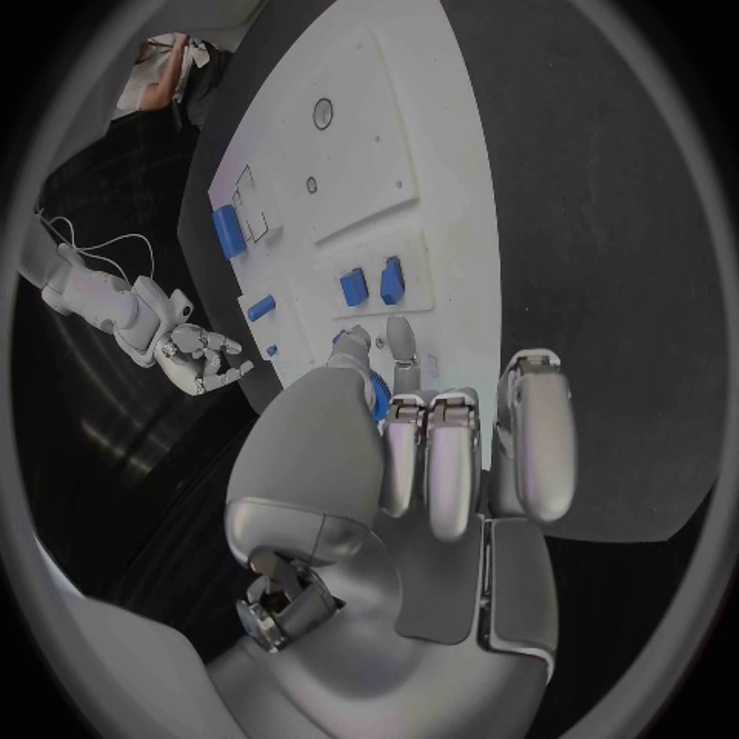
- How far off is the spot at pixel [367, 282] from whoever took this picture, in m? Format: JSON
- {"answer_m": 0.170}
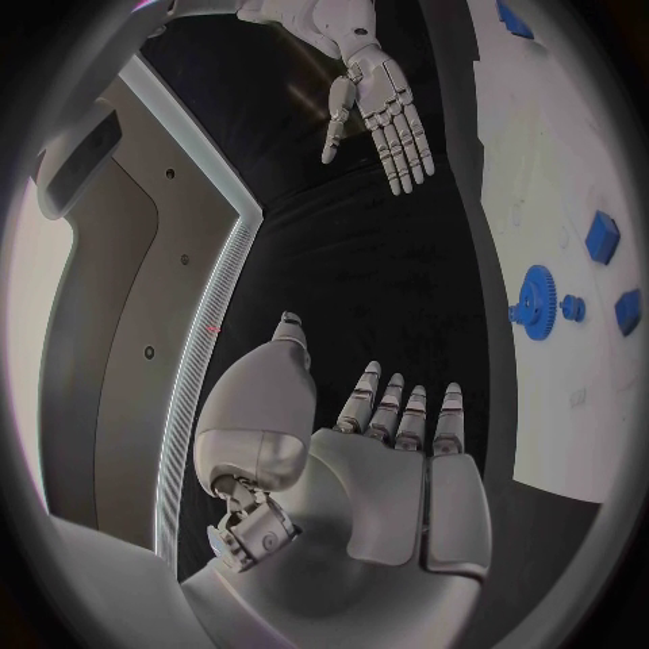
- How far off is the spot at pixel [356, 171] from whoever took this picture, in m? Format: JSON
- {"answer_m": 1.115}
